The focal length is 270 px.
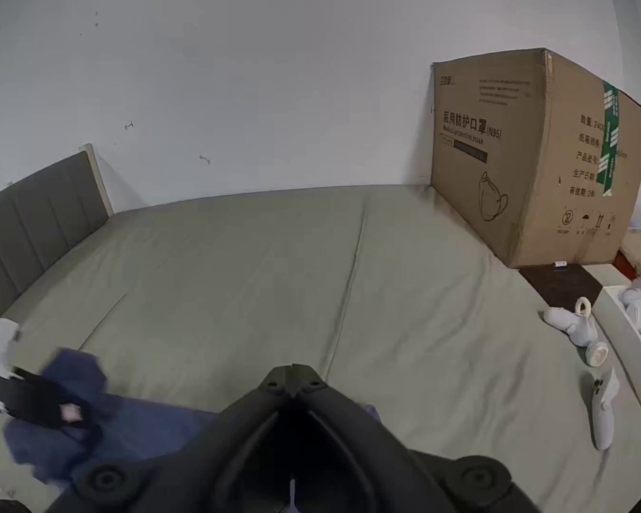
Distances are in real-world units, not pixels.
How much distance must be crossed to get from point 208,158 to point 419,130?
863mm

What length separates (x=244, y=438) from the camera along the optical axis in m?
0.063

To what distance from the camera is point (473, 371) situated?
346 millimetres

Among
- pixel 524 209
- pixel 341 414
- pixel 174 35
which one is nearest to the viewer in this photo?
pixel 341 414

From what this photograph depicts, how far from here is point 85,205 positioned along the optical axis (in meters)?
0.879

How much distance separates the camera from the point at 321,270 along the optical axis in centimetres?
57.5

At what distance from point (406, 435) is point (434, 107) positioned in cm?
107.0

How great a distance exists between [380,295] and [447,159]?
656mm

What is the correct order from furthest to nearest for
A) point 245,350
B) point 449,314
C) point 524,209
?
point 524,209
point 449,314
point 245,350

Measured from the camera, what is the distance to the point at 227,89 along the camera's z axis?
0.854 m

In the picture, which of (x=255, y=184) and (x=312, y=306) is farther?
(x=255, y=184)

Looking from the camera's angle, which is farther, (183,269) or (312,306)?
(183,269)

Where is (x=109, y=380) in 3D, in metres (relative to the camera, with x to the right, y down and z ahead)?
(-0.347, 0.212, 0.323)

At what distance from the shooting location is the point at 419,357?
0.379m

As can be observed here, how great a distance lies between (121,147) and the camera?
3.047 feet

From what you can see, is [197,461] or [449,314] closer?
[197,461]

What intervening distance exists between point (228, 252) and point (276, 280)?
0.626ft

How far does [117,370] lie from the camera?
0.345 meters

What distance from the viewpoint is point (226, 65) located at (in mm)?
800

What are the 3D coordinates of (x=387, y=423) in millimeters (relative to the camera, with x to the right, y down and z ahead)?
(91, 210, 295)

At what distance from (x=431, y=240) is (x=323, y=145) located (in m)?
0.574

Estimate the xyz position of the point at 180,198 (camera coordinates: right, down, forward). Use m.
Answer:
(-0.628, -0.264, 1.084)

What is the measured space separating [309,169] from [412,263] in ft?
2.077
